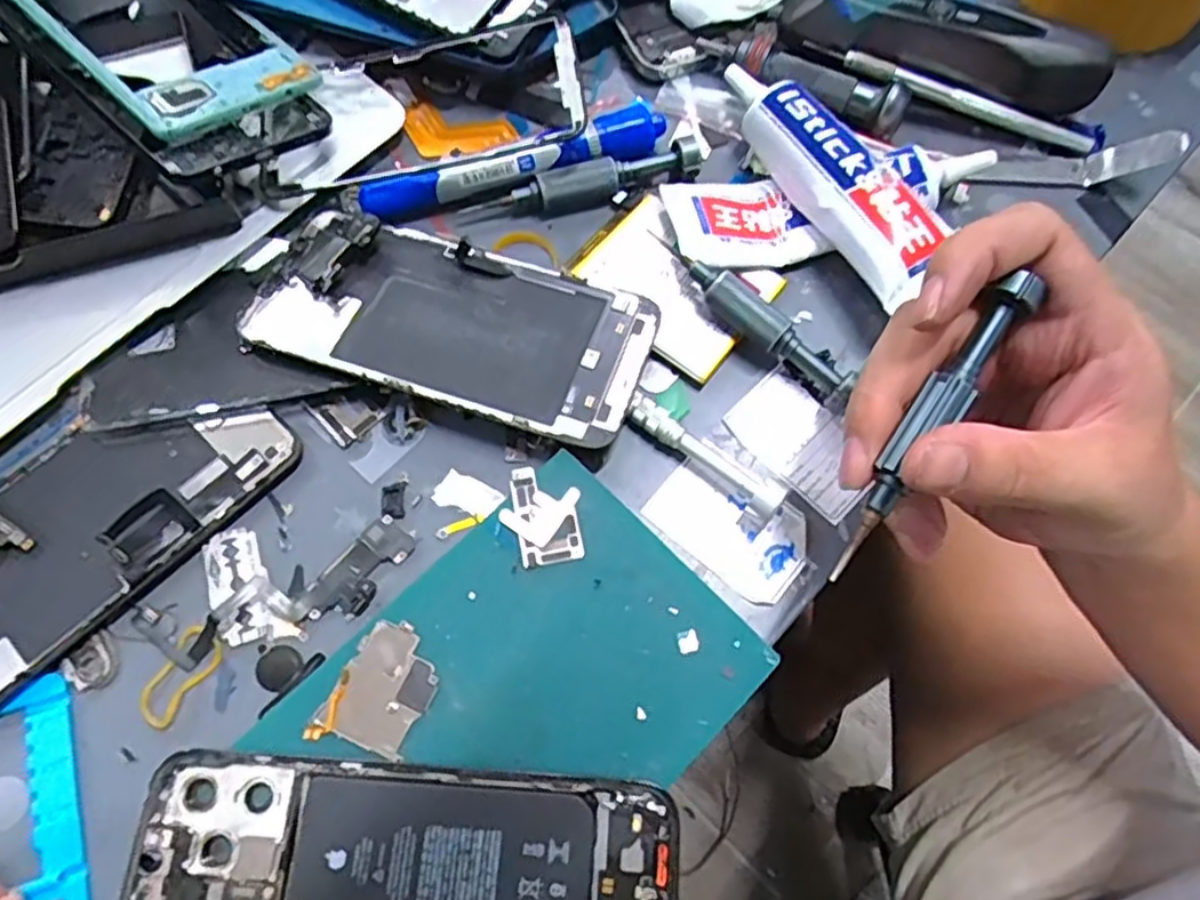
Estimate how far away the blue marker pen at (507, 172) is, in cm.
33.1
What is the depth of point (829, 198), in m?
0.309
